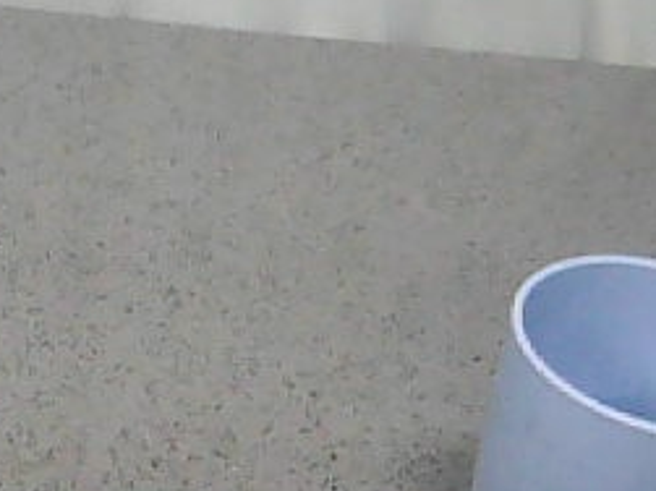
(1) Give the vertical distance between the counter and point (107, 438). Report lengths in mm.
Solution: about 0 millimeters
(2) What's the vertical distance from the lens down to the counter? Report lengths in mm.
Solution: about 314 millimeters
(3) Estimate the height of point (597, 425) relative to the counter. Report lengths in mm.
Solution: about 100 millimeters
